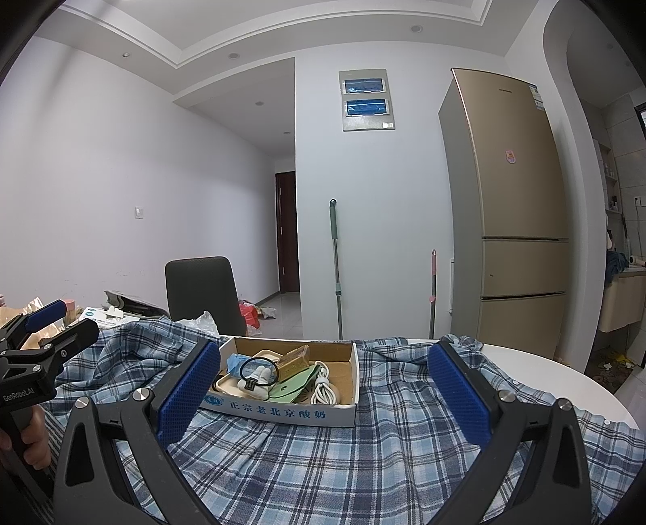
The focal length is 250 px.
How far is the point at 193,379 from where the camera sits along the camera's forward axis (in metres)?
0.080

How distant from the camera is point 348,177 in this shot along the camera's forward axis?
4.669 ft

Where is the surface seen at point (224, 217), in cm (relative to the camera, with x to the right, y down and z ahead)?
(-118.2, -63.5, 281.8)

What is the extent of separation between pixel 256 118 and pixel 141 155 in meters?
1.538

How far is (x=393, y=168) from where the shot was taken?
1354mm

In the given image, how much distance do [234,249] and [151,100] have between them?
2.088 meters

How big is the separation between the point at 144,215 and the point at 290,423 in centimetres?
204.9

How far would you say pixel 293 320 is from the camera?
3.028 m

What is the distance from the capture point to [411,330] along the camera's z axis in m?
1.429

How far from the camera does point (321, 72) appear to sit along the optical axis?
1353 mm

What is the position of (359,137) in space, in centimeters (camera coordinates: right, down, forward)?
(23.7, -81.9, 137.3)

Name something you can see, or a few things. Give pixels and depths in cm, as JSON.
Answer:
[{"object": "pale tray", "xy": [225, 385], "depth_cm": 32.8}]

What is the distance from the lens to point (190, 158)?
210.1 cm

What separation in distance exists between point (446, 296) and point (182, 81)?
8.958 feet

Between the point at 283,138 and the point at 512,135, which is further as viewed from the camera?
the point at 283,138

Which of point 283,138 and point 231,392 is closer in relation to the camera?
point 231,392

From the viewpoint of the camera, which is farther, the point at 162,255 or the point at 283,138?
the point at 283,138

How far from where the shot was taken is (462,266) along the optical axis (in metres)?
1.157
